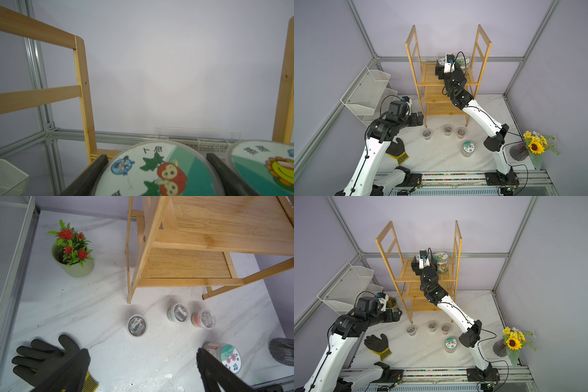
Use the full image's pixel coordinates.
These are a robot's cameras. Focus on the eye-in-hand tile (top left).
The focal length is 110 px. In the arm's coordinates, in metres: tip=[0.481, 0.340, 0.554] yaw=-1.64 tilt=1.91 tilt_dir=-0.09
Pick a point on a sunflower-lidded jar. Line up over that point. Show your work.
Sunflower-lidded jar: pixel (274, 167)
Spot straight below the gripper: (157, 160)
Offset right in the picture ≈ 0.081 m
Offset up in the picture ≈ -0.016 m
Picture right, in the arm's axes = (cos(yaw), sin(yaw)) = (cos(-1.64), sin(-1.64)) = (-0.069, -0.998)
Picture up, in the arm's axes = (-sin(yaw), cos(yaw)) = (0.998, -0.069)
Move = offset right × picture right + offset up × picture up = 0.081 × (-0.069, -0.998) + (-0.016) × (0.998, -0.069) = (-0.022, -0.080) m
Goal = tip + move = (0.481, 0.340) + (-0.022, -0.080) = (0.459, 0.260) m
Distance to move = √((-0.022)² + (-0.080)²) = 0.083 m
Lined up before the move (within 0.02 m)? 0.083 ≥ 0.02, so no
